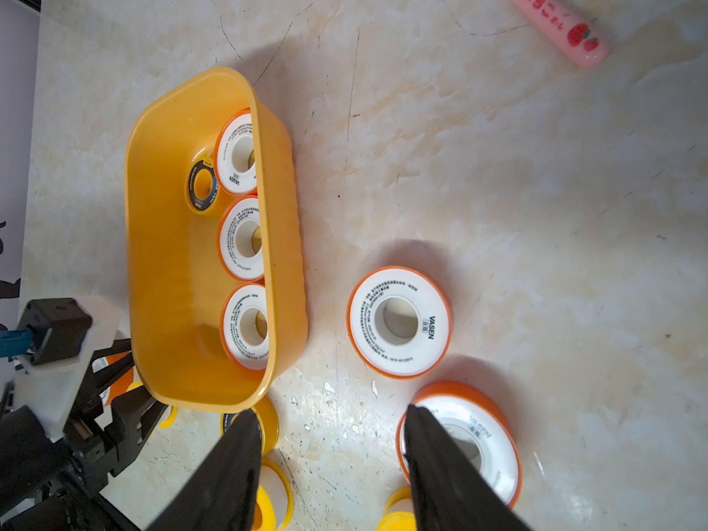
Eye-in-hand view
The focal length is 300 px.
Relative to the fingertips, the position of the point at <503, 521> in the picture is lower.
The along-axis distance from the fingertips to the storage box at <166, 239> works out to 0.22 metres.
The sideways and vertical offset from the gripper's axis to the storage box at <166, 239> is 0.18 metres left and 0.04 metres down.
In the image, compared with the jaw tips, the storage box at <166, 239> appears higher.
